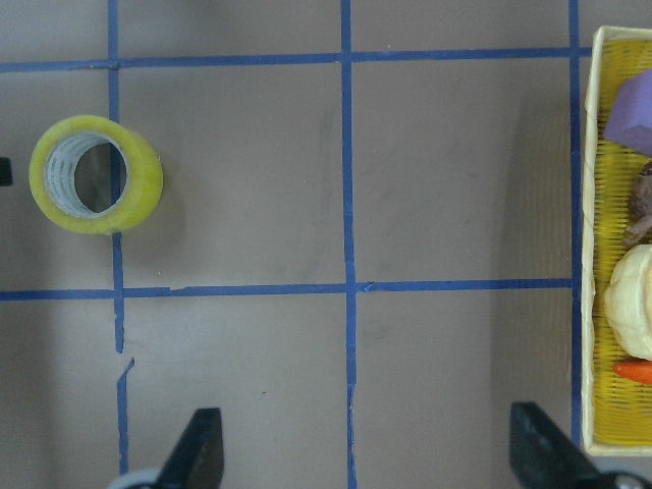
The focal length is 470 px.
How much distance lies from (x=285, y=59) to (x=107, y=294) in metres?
0.307

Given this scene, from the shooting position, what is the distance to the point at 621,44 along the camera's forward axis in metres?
0.448

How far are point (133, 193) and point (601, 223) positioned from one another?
46.6 cm

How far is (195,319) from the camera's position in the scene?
0.497 m

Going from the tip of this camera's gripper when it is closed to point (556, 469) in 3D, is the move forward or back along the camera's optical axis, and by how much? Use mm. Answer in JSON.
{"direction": "back", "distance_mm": 45}

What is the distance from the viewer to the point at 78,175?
1.614 feet

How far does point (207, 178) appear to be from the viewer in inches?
19.35

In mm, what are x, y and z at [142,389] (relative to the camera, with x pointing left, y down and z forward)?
(196, 152, 499)

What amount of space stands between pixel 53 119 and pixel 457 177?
1.392ft

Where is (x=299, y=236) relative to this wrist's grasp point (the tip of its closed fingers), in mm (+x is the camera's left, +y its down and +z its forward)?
(42, -67, 333)

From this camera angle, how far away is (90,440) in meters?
0.501

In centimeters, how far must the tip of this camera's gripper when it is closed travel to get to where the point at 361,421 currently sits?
36.3

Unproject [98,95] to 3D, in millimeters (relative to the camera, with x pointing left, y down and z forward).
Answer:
(237, -156, 489)

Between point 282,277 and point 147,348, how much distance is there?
0.162 metres

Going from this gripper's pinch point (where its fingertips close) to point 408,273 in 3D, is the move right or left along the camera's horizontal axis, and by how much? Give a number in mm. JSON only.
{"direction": "right", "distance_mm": 72}

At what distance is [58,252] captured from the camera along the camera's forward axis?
19.49 inches

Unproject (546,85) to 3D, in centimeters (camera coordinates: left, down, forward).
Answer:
(-22.6, -16.6, 48.7)

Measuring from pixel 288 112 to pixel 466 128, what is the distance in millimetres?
184

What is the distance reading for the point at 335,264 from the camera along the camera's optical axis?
0.494 m

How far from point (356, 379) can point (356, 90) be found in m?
0.301

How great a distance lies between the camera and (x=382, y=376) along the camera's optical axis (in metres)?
0.498

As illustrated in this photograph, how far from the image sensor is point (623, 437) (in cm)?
46.3
